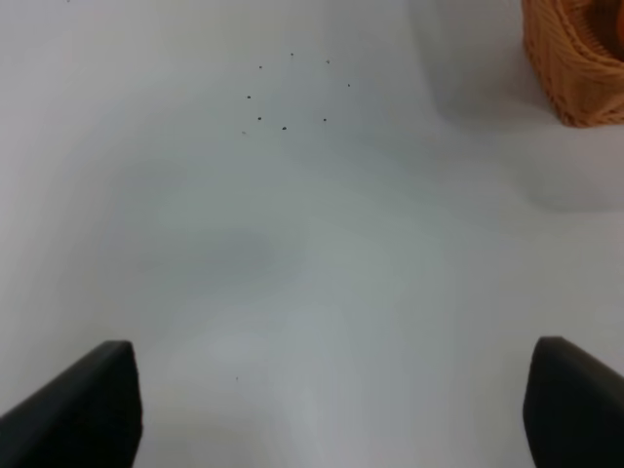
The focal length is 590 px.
What is the distance between the camera and the point at (x=594, y=195)? Use a full sentence. Relative to the camera, the point at (x=594, y=195) sits at a depth of 42.6 centimetres.
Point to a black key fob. I can't see the black key fob here.
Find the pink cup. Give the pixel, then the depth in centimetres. This photo doesn't show any pink cup.
Tell me the distance from the camera to the point at (x=90, y=223). Use a full sentence. The picture puts the point at (x=90, y=223) at a depth of 43.3 centimetres.
In terms of distance to the camera, which is greater: the point at (x=443, y=16) or the basket? Use a full sentence. Of the point at (x=443, y=16) and the basket, the one with the larger depth is the point at (x=443, y=16).
